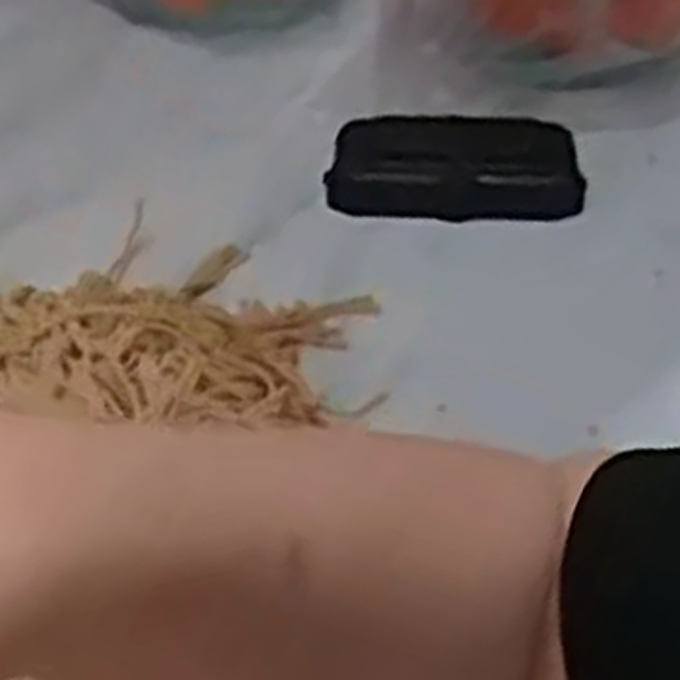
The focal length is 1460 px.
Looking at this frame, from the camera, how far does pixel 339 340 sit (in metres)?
0.56

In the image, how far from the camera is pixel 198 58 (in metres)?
0.70

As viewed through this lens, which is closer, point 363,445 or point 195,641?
point 195,641

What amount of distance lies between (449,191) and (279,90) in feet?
0.40

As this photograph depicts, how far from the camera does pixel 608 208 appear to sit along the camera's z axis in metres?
0.61

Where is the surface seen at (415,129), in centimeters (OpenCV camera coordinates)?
(3.2, -8.9, 61.7)

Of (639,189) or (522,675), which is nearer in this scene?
(522,675)

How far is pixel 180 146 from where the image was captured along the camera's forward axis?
0.65 m

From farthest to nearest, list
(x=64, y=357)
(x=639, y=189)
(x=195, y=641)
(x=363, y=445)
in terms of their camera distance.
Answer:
(x=639, y=189), (x=64, y=357), (x=363, y=445), (x=195, y=641)

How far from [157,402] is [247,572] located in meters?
0.20

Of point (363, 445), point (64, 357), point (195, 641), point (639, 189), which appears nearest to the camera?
point (195, 641)

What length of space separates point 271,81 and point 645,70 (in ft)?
0.57

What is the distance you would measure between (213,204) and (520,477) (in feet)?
0.94

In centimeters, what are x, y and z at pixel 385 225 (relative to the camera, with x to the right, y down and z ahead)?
(1.9, -4.9, 61.5)

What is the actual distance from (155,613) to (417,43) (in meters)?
0.42

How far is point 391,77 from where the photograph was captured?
659mm

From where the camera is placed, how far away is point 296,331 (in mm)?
558

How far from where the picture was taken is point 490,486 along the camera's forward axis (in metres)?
0.36

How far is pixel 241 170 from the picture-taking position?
64.2 cm

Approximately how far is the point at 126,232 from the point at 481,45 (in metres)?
0.17

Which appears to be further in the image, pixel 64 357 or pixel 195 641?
pixel 64 357

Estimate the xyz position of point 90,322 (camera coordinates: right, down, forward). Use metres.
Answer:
(-0.088, -0.006, 0.515)

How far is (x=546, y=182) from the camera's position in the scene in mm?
610
